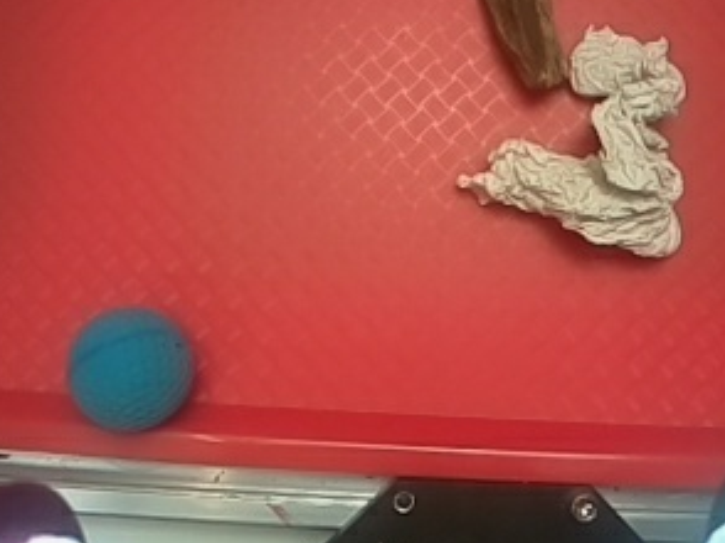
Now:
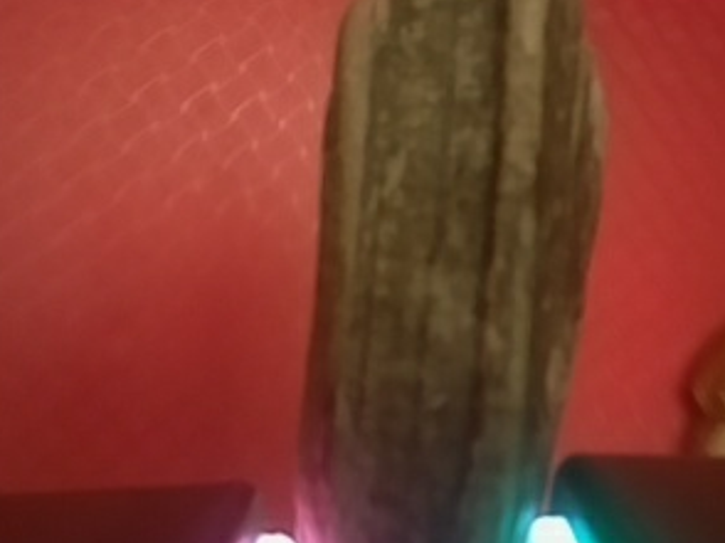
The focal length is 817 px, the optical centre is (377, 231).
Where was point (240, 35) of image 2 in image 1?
out of view
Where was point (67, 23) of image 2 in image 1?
out of view
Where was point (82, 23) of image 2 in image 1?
out of view
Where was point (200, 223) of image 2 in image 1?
out of view
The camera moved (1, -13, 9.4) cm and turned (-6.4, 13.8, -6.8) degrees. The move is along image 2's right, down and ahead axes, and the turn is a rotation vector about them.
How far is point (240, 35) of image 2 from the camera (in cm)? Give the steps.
Same point in image 1: out of view, so can't triangulate
Depth by eye ≈ 19.7 cm
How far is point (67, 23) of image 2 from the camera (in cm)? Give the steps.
Same point in image 1: out of view, so can't triangulate
Depth by eye ≈ 18.8 cm
